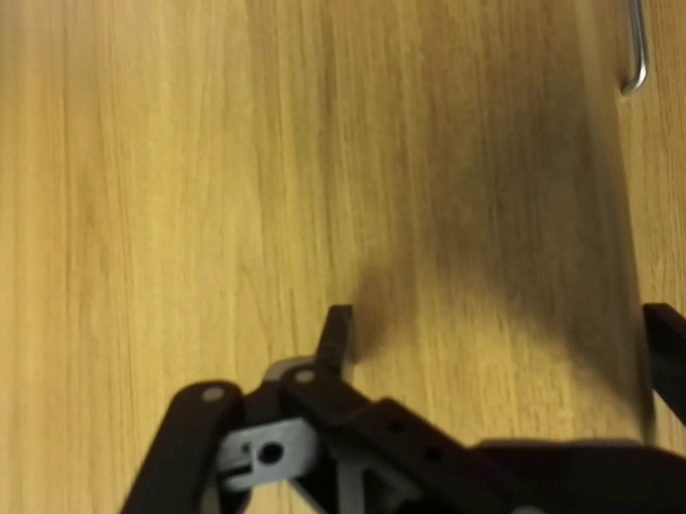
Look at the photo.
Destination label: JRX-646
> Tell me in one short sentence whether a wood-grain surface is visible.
Yes, a wood-grain surface fills most of the view.
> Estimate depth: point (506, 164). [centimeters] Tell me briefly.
Around 14.6 cm.
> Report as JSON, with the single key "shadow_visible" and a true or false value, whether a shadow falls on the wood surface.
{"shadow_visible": true}
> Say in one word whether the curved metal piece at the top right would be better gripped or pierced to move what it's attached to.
Gripped
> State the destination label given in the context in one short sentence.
The destination label is JRX-646.
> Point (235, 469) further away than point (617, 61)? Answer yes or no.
No
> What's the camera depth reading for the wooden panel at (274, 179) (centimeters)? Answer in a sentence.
The depth is 18.0 cm.
